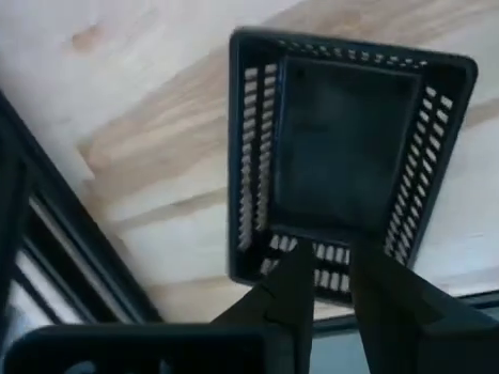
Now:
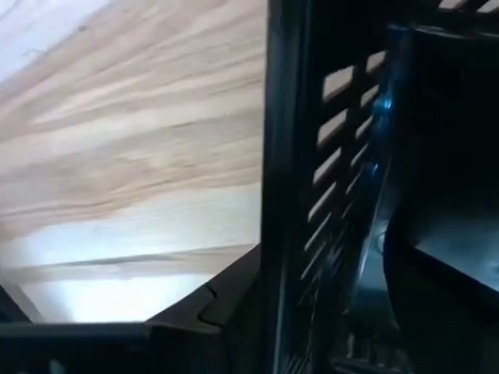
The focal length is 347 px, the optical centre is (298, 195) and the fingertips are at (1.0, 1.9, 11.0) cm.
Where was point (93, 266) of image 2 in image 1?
[169, 208]
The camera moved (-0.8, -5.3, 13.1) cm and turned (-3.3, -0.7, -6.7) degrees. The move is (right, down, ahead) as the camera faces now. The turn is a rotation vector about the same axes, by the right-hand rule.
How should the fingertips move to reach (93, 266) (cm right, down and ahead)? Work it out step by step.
Same point in image 1: (169, 208)
Lens distortion: small
With the camera's turn undone = (169, 208) rotated by (3.3, 0.7, 6.7) degrees = (174, 173)
Parallax in y = 173 − 266 = -93 px
Pixels from centre = 173 − 195 = -22 px
Depth = (focal length × move down − pixels from centre × move ahead) / parallax = (347 × (-5.3) − (-22) × 13.1) / (-93) = (-1839.1 − (-288.2)) / (-93) = -1550.9 / (-93) = 16.7 cm
Right of the camera = (x − centre x) × depth / focal length = (93 − 298) × 16.7 / 347 = -9.9 cm
Down from the camera = (y − centre y) × depth / focal length = (266 − 195) × 16.7 / 347 = 3.4 cm
Offset = (right, down, depth) − fingertips = (-9.9, 3.4, 16.7) − (1.0, 1.9, 11.0) = (-10.9, 1.5, 5.7) cm
Is that point where the fingertips would close? no
